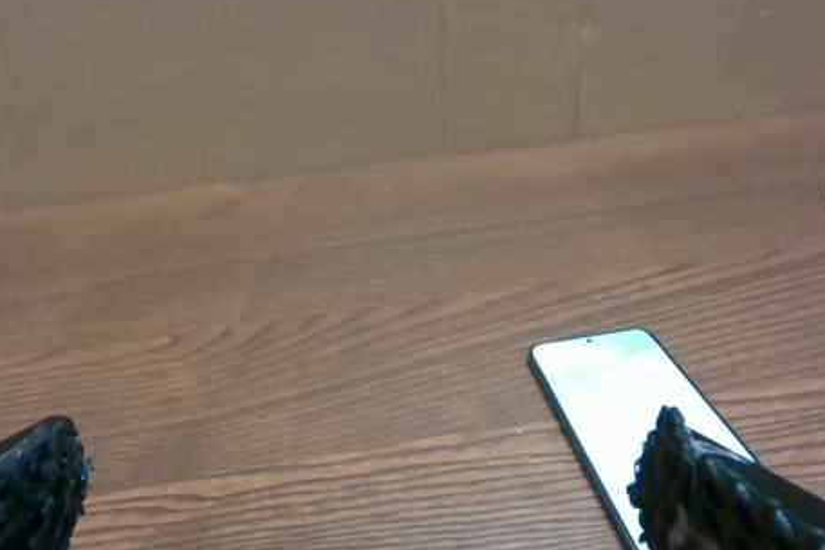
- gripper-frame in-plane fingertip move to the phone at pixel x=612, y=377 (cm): 13.2 to the right, then 13.4 down
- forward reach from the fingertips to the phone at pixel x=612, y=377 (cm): 18.4
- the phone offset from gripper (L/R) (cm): 13.2 to the right
